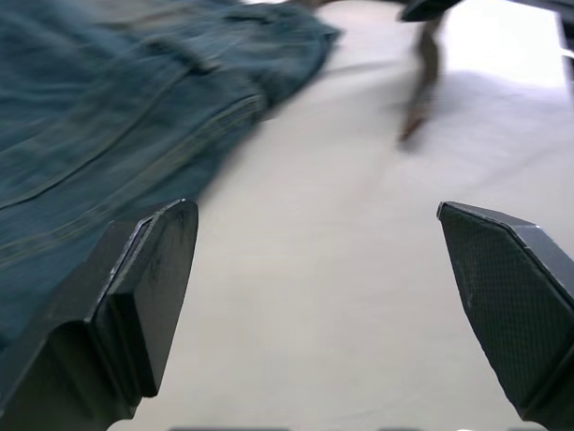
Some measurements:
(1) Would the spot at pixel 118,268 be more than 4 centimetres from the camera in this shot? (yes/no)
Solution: yes
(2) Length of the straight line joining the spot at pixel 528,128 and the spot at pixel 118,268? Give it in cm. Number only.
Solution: 37.2
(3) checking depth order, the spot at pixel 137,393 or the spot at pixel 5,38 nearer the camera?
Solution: spot at pixel 137,393
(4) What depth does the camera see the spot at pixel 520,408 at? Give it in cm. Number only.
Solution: 6.8
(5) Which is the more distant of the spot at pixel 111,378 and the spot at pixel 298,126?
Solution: spot at pixel 298,126
